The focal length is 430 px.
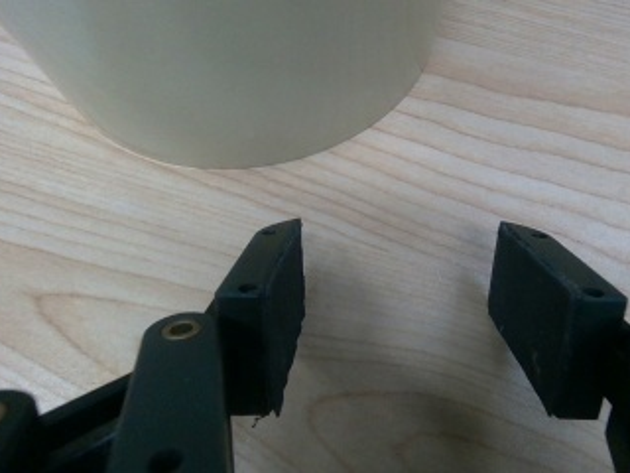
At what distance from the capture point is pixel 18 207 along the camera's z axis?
129 millimetres

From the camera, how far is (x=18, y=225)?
0.127 m

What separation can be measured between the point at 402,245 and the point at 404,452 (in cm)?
5.0

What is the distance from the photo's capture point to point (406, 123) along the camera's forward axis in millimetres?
132

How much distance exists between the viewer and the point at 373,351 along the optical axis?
4.00 inches

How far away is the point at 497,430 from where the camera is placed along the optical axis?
9.2 cm

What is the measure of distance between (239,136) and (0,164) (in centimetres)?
7.7

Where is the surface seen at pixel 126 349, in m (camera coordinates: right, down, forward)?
(-0.045, 0.027, 0.108)

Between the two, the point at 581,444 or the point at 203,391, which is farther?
the point at 581,444

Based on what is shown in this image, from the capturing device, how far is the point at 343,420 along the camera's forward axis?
0.314 ft

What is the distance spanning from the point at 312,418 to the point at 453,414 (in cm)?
3.2

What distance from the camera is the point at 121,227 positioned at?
0.404 ft

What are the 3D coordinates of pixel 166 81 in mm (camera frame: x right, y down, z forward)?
(-33, -35, 99)

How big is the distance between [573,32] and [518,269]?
0.117 m

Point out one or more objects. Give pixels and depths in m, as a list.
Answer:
- cream container (215, 67): 0.095 m

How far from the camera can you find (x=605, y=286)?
0.064 meters

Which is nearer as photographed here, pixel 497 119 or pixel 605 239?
pixel 605 239

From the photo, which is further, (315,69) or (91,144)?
(91,144)
